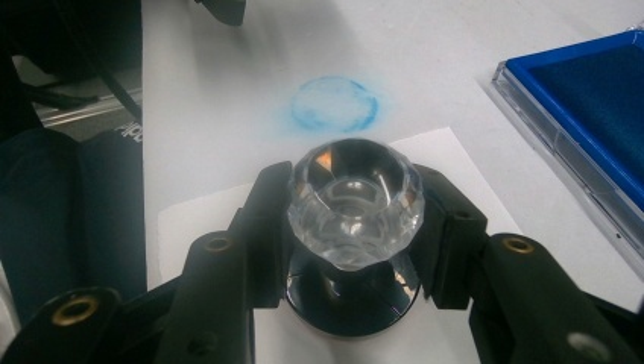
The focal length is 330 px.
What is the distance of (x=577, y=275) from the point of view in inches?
5.11

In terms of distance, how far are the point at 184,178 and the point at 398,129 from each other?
0.11 meters

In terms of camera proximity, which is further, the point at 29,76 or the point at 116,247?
the point at 29,76

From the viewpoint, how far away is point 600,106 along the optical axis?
0.16 m

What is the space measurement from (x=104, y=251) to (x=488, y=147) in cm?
22.8

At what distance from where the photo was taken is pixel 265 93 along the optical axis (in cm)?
19.4

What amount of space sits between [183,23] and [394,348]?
248 millimetres

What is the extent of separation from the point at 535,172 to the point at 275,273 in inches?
5.52

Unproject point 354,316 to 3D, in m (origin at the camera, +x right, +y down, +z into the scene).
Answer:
(0.009, 0.038, 0.094)

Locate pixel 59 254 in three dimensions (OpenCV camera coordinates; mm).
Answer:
(-152, 42, 190)

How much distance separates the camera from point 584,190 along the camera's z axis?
0.15 m

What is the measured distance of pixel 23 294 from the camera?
17.3 centimetres

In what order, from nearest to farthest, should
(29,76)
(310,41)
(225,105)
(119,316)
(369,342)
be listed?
(119,316), (369,342), (225,105), (310,41), (29,76)

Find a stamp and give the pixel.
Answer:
(353, 200)

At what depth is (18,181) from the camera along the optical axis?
0.21 meters

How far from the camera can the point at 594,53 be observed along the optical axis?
179 millimetres

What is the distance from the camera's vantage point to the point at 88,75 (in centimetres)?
116.5

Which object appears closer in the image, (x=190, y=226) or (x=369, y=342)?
(x=369, y=342)
